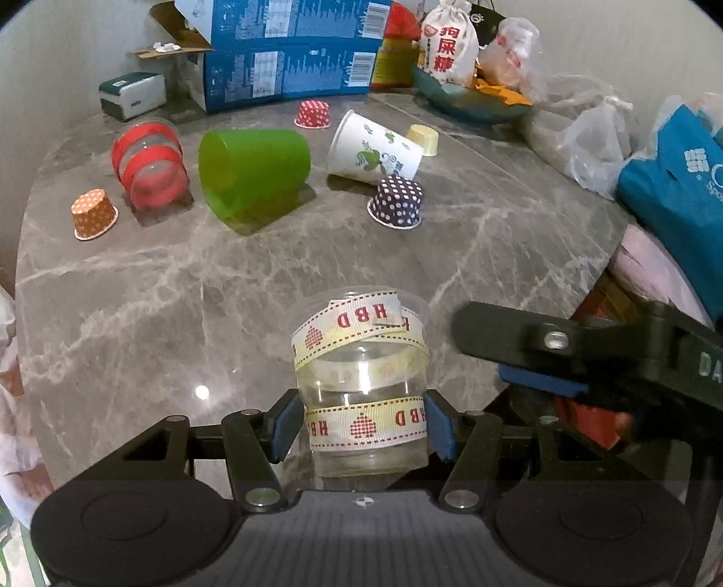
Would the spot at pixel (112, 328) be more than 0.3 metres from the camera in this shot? No.
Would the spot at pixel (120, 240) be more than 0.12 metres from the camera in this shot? Yes.
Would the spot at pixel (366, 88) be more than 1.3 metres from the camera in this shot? No.
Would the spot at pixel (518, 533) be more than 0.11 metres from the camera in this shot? No.
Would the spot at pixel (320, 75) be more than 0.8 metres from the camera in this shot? No.
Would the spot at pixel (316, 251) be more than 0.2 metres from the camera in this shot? Yes.
